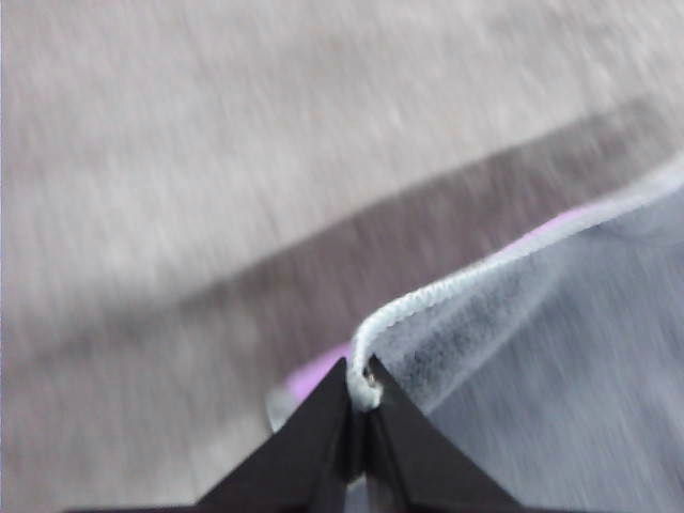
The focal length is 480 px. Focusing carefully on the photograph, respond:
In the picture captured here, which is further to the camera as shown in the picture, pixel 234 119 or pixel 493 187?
pixel 493 187

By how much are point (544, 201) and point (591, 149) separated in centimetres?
4.7

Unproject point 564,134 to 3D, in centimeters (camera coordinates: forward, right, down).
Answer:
(24.2, 10.4, -6.0)

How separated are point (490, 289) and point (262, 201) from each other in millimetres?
95

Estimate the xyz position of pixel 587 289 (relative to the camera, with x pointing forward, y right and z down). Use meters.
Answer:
(0.221, 0.105, 0.015)

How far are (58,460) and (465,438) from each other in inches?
5.22

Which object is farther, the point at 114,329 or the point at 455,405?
the point at 455,405

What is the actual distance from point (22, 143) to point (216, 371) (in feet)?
0.316

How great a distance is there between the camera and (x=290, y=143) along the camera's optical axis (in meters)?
0.189

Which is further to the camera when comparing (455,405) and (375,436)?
(455,405)

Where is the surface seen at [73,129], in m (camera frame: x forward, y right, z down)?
(0.163, -0.094, -0.042)

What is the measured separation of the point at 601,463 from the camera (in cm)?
19.7

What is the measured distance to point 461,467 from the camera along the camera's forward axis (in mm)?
77

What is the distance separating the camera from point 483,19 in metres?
0.243

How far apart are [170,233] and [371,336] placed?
0.273ft

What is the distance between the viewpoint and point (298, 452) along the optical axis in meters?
0.080

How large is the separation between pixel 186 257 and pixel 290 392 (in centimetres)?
5.8

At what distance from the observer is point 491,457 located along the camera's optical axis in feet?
0.595

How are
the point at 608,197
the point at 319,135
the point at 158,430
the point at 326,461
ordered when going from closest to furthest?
the point at 326,461 → the point at 158,430 → the point at 319,135 → the point at 608,197

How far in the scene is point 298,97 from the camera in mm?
196

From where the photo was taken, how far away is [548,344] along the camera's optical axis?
0.672 ft

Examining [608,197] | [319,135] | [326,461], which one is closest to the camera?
[326,461]

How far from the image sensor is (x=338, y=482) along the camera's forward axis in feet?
0.300
